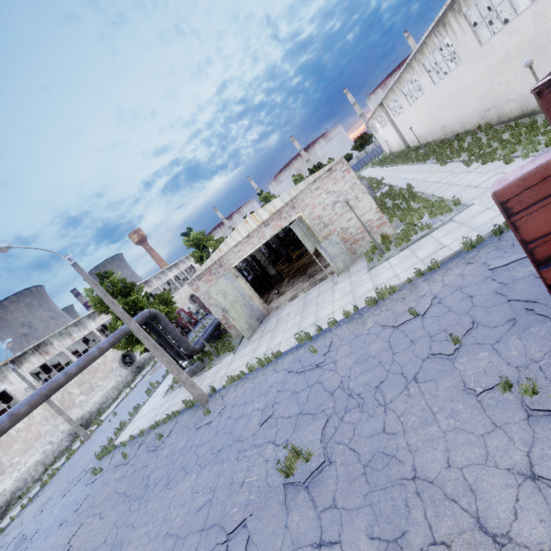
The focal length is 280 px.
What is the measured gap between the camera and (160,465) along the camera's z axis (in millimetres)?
11016

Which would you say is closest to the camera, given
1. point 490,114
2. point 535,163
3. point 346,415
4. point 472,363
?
point 535,163

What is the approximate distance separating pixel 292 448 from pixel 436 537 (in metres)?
3.25

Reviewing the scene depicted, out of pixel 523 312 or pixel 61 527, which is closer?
pixel 523 312

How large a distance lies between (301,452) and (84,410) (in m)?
32.0

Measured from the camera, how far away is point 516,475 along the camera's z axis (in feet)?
12.4

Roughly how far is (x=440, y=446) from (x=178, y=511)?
24.7 ft

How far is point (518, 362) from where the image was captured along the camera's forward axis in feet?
16.4

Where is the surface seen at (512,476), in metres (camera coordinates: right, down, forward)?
(3.27, 2.77, 3.80)

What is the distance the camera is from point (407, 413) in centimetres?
565

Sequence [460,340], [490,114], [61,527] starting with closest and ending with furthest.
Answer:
1. [460,340]
2. [61,527]
3. [490,114]

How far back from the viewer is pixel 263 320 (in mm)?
18109

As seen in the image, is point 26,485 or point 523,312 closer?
point 523,312

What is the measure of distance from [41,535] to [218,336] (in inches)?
526

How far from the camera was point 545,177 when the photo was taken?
3662 millimetres

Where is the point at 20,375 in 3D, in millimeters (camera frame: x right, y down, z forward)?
(-20906, 8214, 22562)

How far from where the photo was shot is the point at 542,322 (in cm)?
526

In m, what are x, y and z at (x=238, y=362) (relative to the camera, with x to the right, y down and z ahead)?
(-2.01, 4.69, 14.79)

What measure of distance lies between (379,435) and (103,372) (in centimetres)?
3550

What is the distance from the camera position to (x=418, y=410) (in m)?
5.55

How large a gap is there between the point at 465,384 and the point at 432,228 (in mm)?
8460

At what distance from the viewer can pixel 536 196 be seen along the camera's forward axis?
3.79m

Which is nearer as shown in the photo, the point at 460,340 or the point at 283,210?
the point at 460,340
